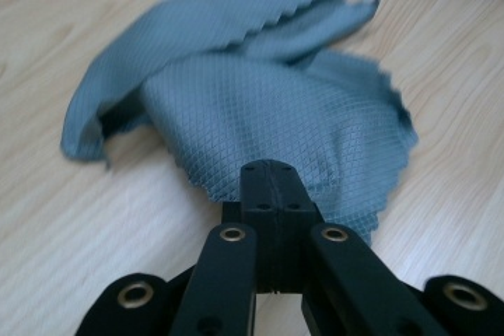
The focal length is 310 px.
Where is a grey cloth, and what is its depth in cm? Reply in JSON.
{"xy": [219, 70], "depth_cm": 15.9}
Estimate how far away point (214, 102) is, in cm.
14.7
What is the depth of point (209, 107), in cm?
14.5
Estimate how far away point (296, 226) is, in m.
0.08
